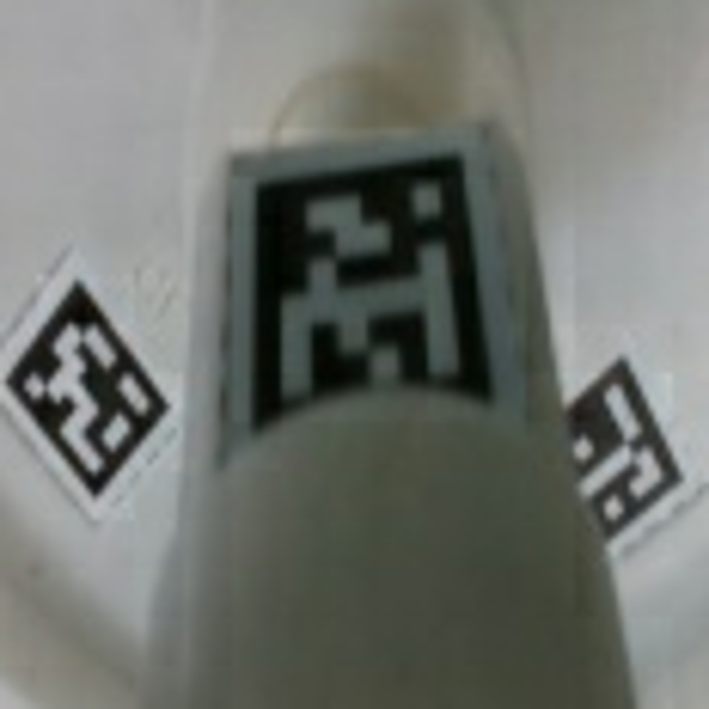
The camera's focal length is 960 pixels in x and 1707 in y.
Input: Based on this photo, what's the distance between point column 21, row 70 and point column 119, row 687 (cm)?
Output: ~7.8cm
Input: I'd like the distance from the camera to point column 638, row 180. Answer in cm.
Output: 14.7cm.
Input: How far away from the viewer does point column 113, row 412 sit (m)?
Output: That's 0.167m.
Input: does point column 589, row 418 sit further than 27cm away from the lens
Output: No.
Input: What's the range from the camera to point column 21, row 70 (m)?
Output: Its depth is about 0.143m.
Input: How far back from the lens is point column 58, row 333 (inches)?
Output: The camera is 6.3in from point column 58, row 333.
